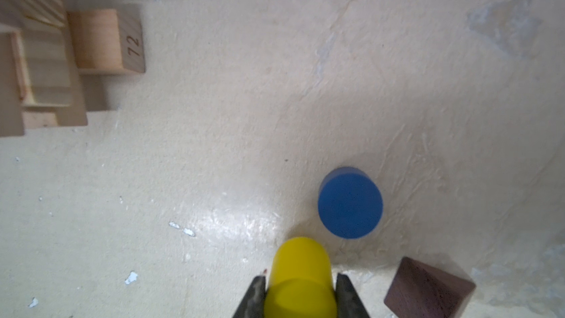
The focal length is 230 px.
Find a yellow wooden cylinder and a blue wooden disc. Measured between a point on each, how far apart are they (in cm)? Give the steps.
Yellow wooden cylinder: pixel (301, 299), depth: about 8.6 cm
Blue wooden disc: pixel (350, 204), depth: about 10.5 cm
Gap in the image plane: about 3.8 cm
Depth gap = 10.5 - 8.6 = 1.9 cm
Distance = sqrt(gap in the image plane^2 + depth gap^2) = sqrt(3.8^2 + 1.9^2) = 4.2 cm
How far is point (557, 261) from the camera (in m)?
0.114
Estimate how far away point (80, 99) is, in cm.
11.0
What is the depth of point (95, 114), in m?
0.128
